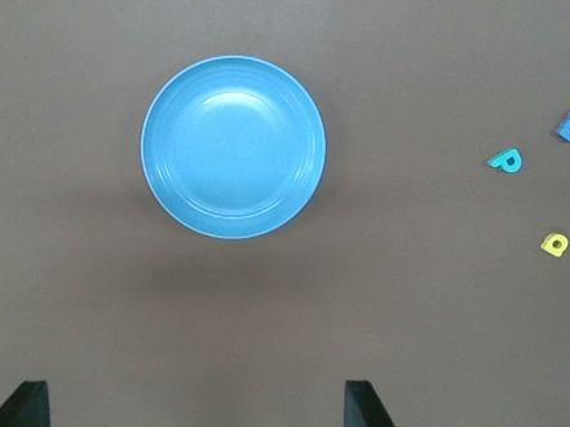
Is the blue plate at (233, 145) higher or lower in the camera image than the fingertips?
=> Higher.
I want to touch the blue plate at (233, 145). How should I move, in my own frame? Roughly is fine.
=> 13 mm to the right / 90 mm up / 400 mm forward.
